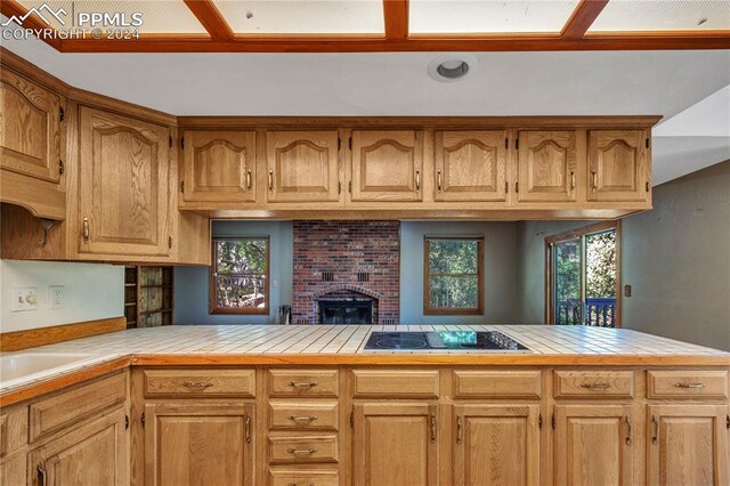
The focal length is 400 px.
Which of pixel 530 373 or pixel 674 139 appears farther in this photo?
pixel 674 139

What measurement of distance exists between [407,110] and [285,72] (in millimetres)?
634

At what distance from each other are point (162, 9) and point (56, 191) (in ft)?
3.19

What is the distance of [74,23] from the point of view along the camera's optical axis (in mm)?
1396

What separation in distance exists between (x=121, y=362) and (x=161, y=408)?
27cm

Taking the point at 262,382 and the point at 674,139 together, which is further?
the point at 674,139

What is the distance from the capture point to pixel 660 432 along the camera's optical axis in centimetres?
173

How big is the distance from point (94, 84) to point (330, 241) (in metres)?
4.60

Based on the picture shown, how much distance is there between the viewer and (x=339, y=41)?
1.44 meters

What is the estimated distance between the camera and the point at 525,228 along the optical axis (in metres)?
6.12

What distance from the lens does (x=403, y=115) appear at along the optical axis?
2043 millimetres

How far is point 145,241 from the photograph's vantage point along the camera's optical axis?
204cm

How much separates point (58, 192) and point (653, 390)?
108 inches

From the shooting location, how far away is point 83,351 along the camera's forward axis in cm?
176

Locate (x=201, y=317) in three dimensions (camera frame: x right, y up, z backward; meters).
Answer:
(-2.67, -1.22, -6.53)

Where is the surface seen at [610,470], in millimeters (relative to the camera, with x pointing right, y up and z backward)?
(1061, -983, -1728)

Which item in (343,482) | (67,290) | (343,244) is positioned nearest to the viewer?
(343,482)

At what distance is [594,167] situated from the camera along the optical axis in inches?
81.0

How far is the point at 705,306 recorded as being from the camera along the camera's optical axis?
273 cm

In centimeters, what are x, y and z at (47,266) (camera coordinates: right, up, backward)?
(-156, -11, -197)

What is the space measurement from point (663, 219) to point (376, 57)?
9.45 ft

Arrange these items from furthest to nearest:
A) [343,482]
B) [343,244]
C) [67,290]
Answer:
[343,244], [67,290], [343,482]

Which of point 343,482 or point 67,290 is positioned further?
point 67,290
